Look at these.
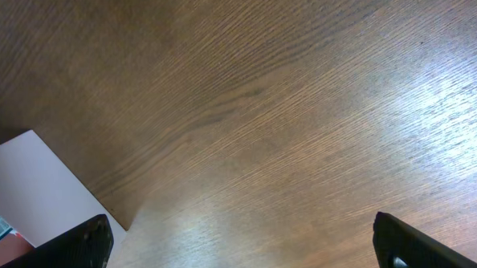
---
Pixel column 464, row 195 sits 11in from the camera.
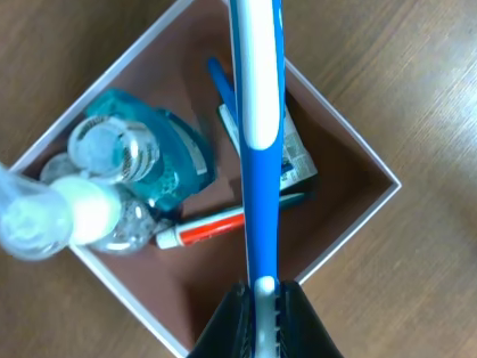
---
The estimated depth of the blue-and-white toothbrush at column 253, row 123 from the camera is 3in.
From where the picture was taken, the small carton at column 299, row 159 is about 12in away.
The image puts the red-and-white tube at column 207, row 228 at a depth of 13in.
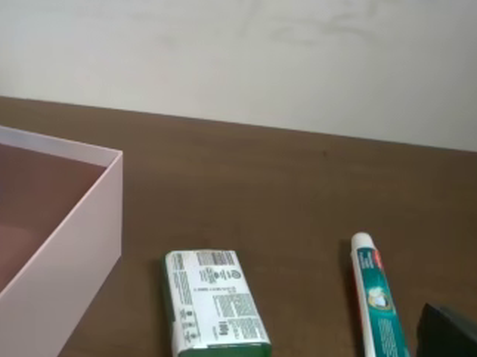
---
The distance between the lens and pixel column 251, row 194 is 19in.
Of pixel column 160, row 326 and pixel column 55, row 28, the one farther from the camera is pixel column 55, row 28.
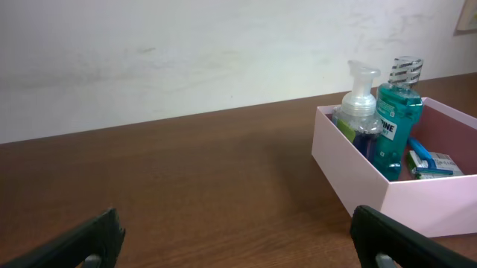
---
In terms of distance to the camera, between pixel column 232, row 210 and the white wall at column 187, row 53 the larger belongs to the white wall at column 187, row 53.
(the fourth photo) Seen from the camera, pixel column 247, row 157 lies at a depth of 17in.
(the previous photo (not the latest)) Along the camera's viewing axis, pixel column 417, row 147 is 25in out.
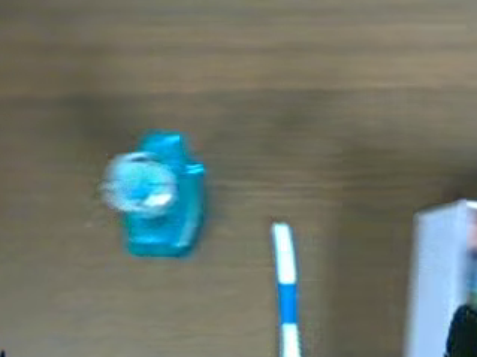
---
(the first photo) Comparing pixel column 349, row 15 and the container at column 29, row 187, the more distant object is the container at column 29, row 187.
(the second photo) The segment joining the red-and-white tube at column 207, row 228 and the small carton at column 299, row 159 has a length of 4in.
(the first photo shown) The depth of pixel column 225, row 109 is 11in.
